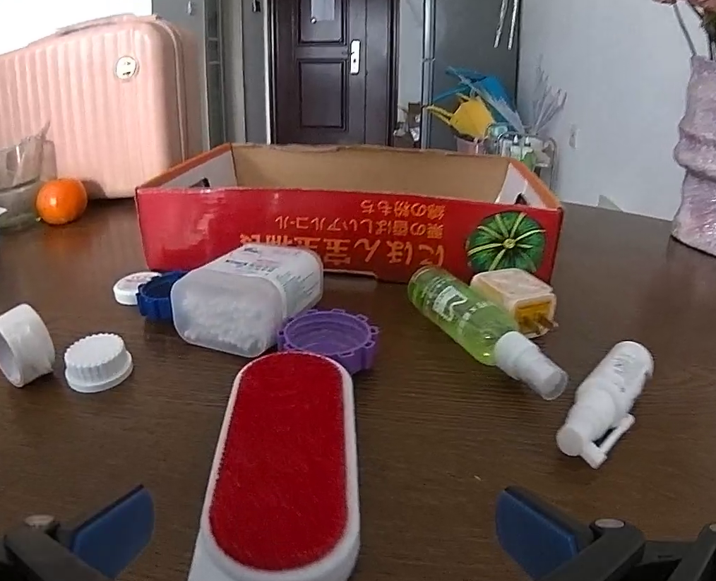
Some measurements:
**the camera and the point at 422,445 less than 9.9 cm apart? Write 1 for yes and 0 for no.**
0

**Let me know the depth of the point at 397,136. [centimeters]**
The depth is 450.0 cm.

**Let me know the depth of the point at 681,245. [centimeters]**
Its depth is about 57.2 cm.

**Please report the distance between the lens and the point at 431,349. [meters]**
Approximately 0.311 m.

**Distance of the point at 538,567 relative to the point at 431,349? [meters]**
It's about 0.215 m.

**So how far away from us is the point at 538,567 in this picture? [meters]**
Close to 0.098 m.

